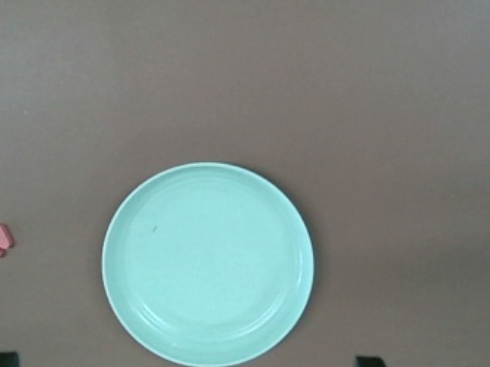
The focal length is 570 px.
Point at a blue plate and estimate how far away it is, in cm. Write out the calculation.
Pixel: (206, 252)
Edge pixels: (134, 191), (281, 338)
Size in pixels = √((281 − 134)² + (338 − 191)²) = 208 px
Real size ≈ 19.7 cm
Distance = focal length × real size / size in pixels = 570 × 19.7 / 208 = 54.0 cm
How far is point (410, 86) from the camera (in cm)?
52.6
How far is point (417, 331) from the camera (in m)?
0.55
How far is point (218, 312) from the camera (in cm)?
55.4
